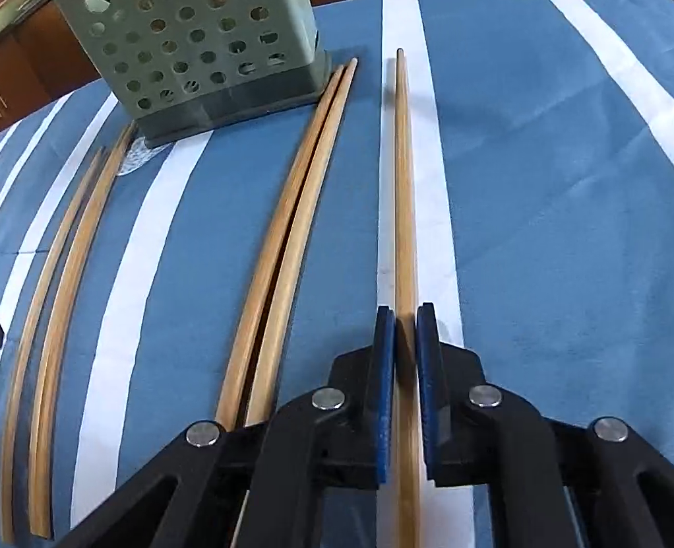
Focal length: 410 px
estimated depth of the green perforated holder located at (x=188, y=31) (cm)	17.2
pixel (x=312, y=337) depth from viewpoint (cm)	14.0
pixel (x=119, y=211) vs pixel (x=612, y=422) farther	pixel (x=119, y=211)
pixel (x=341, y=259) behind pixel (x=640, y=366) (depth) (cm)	5.4
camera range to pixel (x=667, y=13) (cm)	18.5
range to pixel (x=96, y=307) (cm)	17.8
